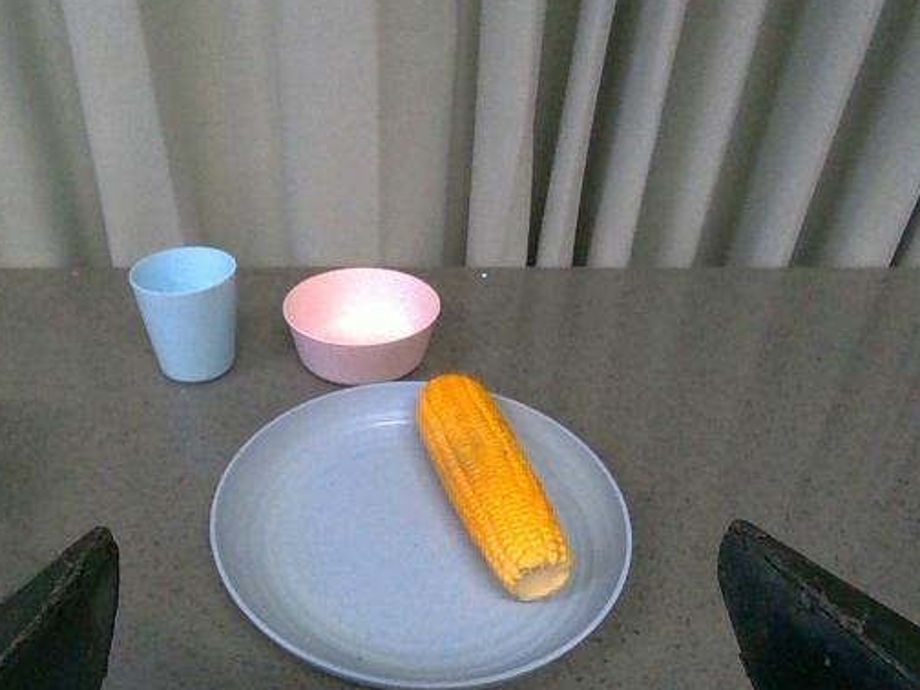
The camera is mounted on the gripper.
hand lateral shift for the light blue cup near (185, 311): 12.8 centimeters left
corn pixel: (493, 482)
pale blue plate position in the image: (318, 574)
